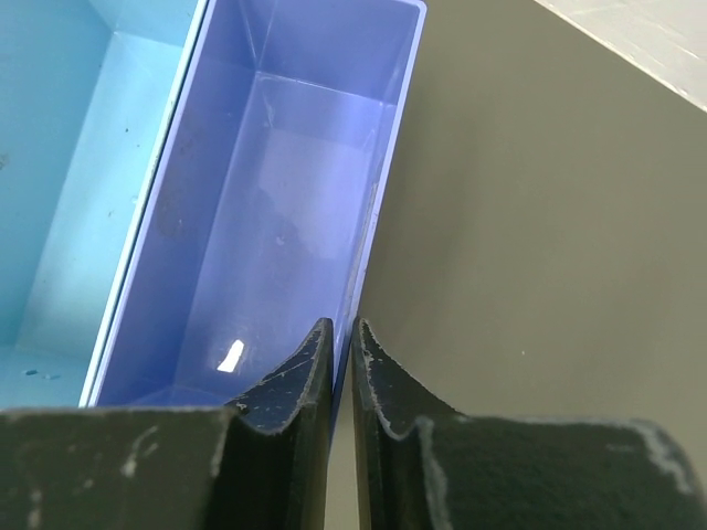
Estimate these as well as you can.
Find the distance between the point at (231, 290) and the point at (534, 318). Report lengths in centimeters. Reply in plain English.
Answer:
About 14.7cm, straight-line.
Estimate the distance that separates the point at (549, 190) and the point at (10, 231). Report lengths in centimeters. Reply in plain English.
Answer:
I get 25.7cm.
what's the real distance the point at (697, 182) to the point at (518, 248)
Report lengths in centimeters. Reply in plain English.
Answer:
It comes to 10.5cm.
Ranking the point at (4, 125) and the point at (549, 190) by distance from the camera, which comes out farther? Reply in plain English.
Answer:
My answer is the point at (549, 190).
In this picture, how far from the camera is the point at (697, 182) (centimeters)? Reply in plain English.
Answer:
That's 22.5cm.
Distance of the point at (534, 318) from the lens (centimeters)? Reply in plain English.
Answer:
Roughly 21.2cm from the viewpoint.
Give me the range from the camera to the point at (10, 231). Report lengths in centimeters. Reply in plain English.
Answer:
I'd estimate 19.2cm.
